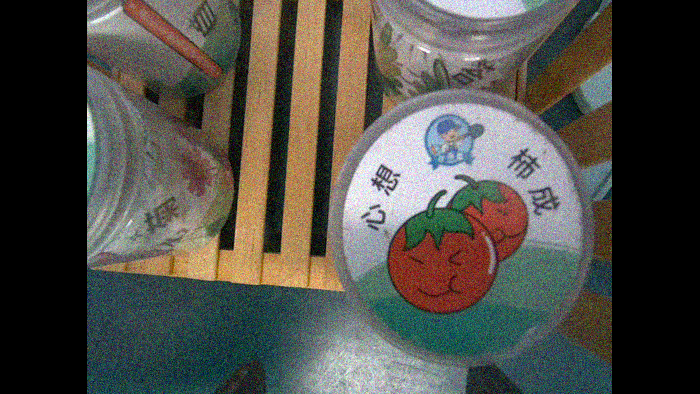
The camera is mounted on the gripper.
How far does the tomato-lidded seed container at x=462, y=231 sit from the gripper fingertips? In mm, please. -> 58
